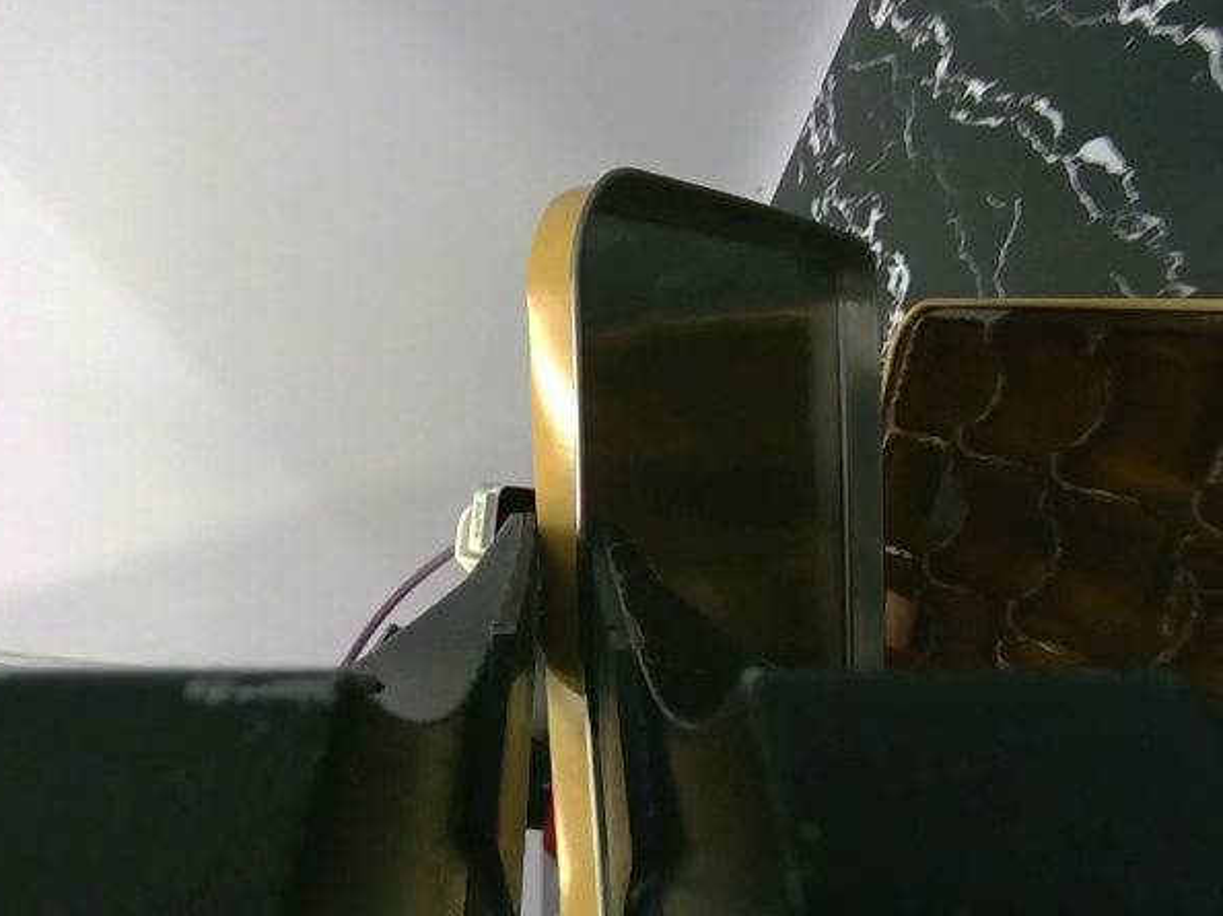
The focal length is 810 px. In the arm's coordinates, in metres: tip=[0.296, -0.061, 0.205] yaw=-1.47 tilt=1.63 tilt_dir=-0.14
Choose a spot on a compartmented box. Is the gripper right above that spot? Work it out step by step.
Compartmented box: pixel (1069, 379)
Spot straight below the gripper: right of the picture
Gap right in the picture ≈ 0.022 m (measured parallel to the ground, though from here the point appears left of the landing spot)
Gap up in the picture ≈ 0.075 m
Picture right, in the arm's axes = (cos(yaw), sin(yaw)) = (cos(-1.47), sin(-1.47)) = (0.101, -0.995)
Picture up, in the arm's axes = (-sin(yaw), cos(yaw)) = (0.995, 0.101)
Move = gap right × picture right + gap up × picture up = 0.022 × (0.101, -0.995) + 0.075 × (0.995, 0.101) = (0.077, -0.014) m
Goal = tip + move = (0.296, -0.061) + (0.077, -0.014) = (0.373, -0.075) m
Distance to move = √(0.077² + (-0.014)²) = 0.078 m
Lined up (within 0.02 m)? 0.078 ≥ 0.02, so no
